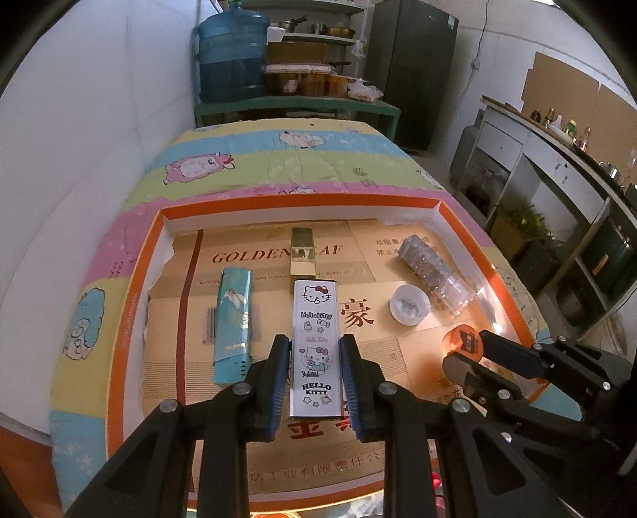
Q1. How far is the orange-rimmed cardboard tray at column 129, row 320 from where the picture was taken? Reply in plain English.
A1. It's 127 mm away.

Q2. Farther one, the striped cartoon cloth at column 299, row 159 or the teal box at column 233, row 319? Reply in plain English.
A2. Looks like the striped cartoon cloth.

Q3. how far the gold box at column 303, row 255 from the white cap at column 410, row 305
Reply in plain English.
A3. Roughly 87 mm.

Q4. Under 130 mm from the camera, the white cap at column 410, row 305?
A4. Nope.

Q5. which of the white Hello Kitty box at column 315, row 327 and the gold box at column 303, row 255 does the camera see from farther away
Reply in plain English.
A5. It's the gold box.

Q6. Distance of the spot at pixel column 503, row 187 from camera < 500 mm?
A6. Nope.

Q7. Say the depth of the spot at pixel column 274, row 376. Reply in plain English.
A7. Approximately 88 mm.

